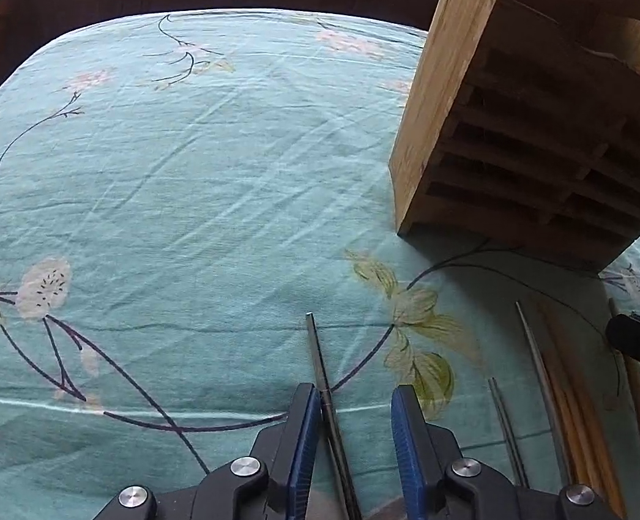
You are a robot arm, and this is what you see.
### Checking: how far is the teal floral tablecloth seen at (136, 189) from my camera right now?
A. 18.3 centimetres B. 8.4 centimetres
A

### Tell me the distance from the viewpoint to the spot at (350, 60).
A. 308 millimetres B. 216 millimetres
A

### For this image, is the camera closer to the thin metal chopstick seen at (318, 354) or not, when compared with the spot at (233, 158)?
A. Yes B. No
A

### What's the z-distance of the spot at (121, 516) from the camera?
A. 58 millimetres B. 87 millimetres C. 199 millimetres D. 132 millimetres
A

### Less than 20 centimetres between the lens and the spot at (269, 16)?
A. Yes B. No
B

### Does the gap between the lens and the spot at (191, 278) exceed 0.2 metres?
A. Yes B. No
B

